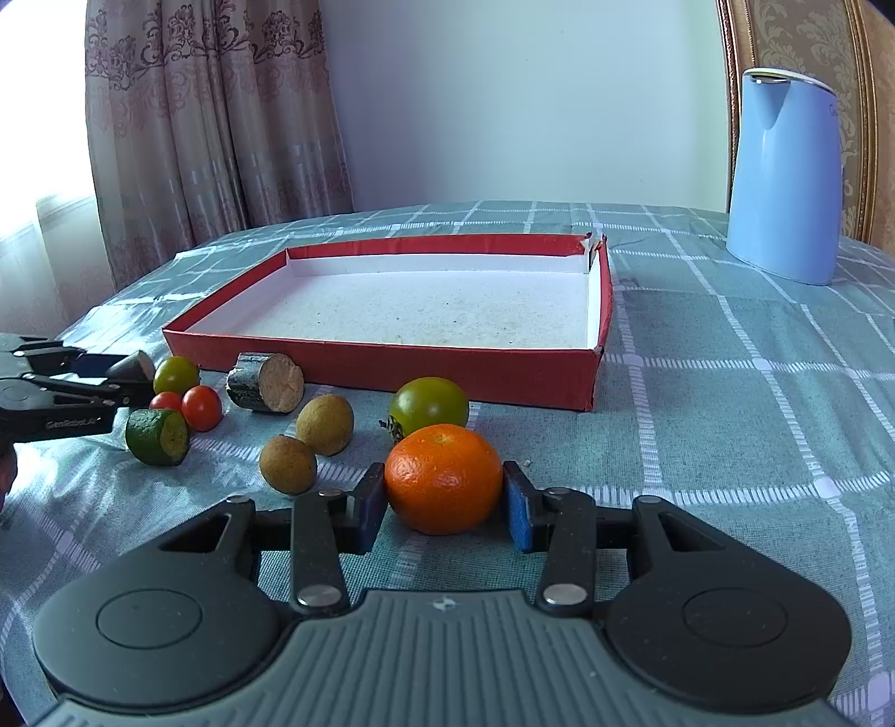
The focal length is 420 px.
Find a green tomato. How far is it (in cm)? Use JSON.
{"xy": [430, 400], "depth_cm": 17.9}
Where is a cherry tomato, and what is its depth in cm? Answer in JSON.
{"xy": [200, 407], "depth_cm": 21.4}
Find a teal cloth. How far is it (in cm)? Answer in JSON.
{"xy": [747, 390], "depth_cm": 19.2}
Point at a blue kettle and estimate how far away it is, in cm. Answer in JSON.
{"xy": [784, 223], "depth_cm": 30.4}
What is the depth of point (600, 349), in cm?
18.4
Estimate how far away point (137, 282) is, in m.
0.614
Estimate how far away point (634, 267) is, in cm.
35.5
